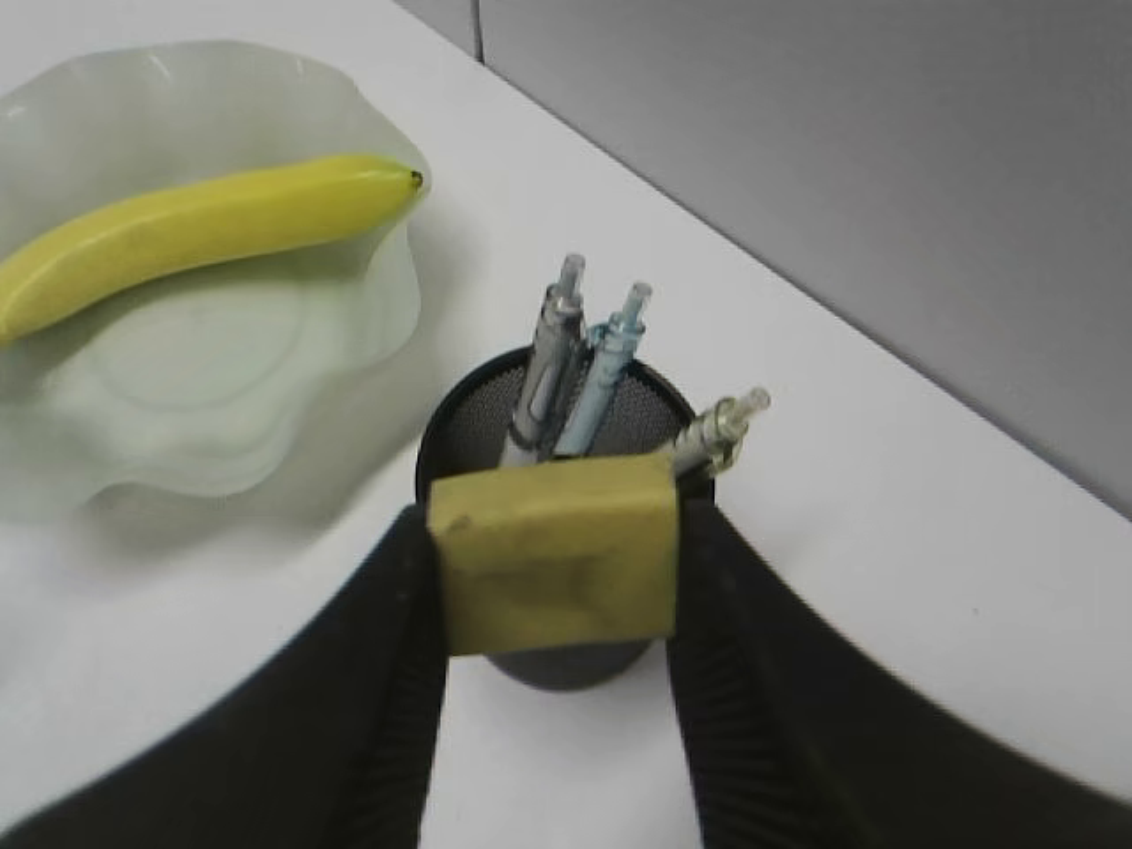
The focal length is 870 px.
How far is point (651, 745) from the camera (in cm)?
28.6
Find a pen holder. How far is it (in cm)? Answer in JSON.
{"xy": [462, 443], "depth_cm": 25.6}
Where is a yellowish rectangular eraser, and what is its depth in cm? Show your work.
Pixel: (559, 556)
Opposite edges: (548, 464), (565, 643)
Size in the image = √((565 − 548)² + (643 − 464)²) = 180 px
Real size ≈ 2.4 cm
Depth = focal length × real size ÷ size in the image = 870 × 2.4 ÷ 180 = 11.6 cm
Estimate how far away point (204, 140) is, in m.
0.39
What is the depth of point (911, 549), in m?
0.32
